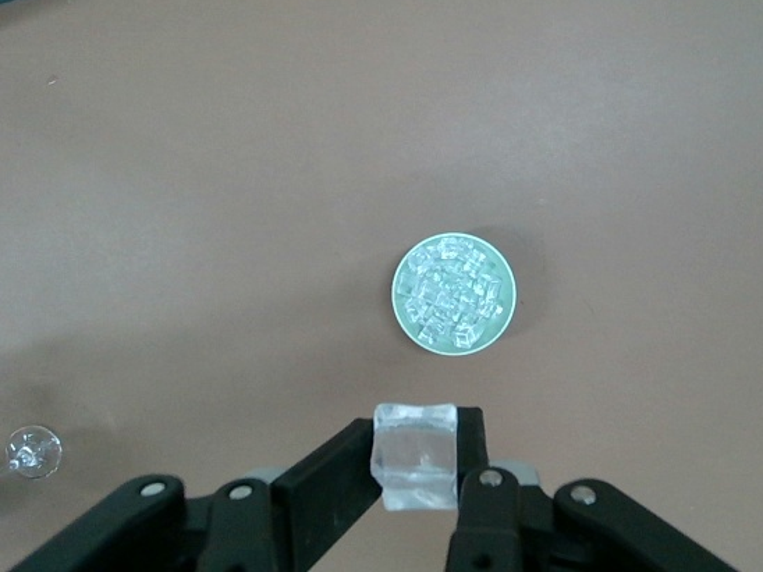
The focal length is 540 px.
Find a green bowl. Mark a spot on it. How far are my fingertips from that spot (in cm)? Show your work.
Where the fingertips would meet: pixel (413, 436), depth: about 16.4 cm
Green bowl: pixel (454, 294), depth: about 60.1 cm
Ahead = object depth - fingertip depth = 60.1 - 16.4 = 43.7 cm
Right of the fingertips: about 1.7 cm
Down from the fingertips: about 0.1 cm
Distance = sqrt(ahead^2 + right^2 + down^2) = sqrt(43.7^2 + 1.7^2 + 0.1^2) = 43.7 cm
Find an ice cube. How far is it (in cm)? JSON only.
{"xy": [417, 455], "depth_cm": 13.5}
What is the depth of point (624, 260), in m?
0.62
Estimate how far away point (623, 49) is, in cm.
60.4
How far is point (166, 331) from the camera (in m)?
0.65
